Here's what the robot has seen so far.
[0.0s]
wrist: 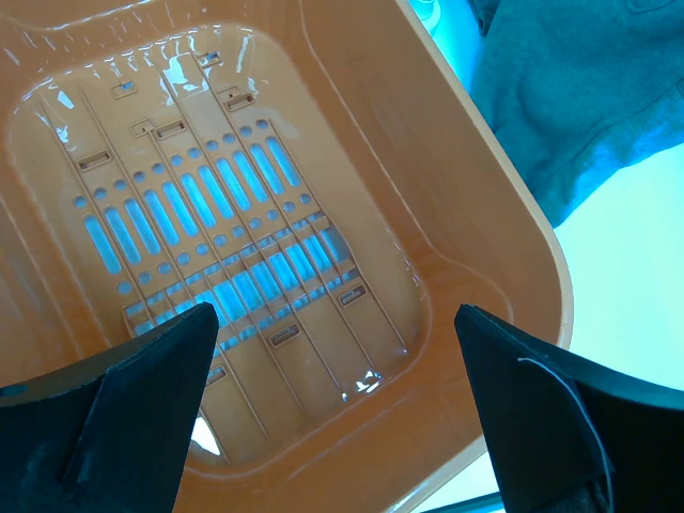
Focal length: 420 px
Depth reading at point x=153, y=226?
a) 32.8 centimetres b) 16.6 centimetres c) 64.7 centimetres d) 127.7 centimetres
a
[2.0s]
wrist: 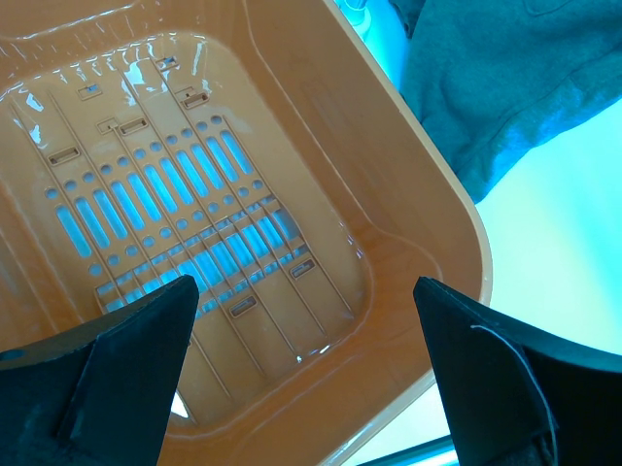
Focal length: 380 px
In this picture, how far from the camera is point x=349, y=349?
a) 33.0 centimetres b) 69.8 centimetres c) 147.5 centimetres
a
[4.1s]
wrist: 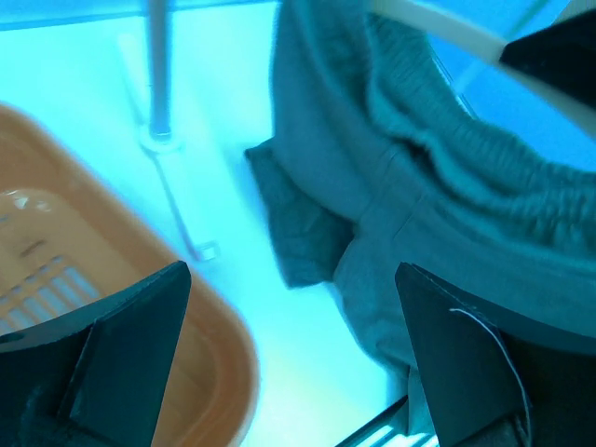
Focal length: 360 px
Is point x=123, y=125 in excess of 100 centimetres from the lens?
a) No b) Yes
a
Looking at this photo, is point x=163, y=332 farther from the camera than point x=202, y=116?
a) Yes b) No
b
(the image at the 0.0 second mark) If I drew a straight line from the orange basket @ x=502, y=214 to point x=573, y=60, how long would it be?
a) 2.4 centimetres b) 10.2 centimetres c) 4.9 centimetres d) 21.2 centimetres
d
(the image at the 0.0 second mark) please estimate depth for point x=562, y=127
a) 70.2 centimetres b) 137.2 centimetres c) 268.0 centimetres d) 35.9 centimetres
d
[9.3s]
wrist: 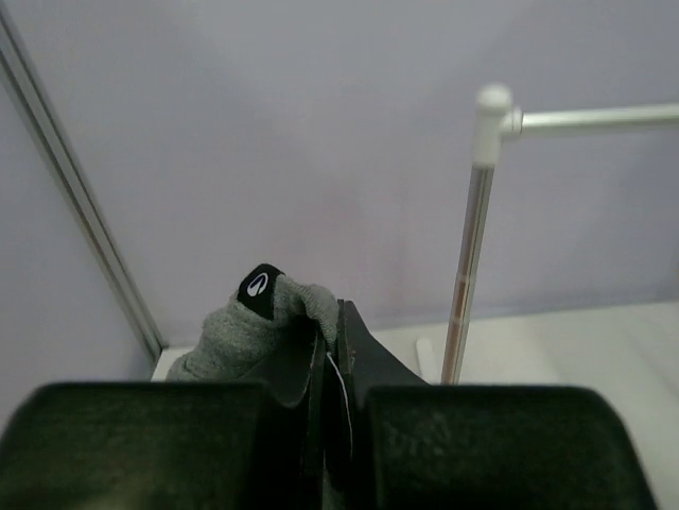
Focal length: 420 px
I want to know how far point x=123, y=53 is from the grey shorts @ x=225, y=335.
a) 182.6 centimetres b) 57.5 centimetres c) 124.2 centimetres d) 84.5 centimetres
b
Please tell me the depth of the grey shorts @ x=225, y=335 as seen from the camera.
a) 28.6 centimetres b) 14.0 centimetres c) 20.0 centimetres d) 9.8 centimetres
b
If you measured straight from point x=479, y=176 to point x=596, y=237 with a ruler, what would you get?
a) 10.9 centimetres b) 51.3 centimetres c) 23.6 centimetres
b
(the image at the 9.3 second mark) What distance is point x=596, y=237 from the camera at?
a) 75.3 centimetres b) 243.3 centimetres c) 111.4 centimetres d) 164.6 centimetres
a
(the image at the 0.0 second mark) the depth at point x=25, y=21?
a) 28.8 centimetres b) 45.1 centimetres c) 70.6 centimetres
a
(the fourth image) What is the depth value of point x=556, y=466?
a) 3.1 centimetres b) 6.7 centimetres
a
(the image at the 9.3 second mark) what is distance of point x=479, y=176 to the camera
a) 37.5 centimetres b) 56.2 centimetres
a
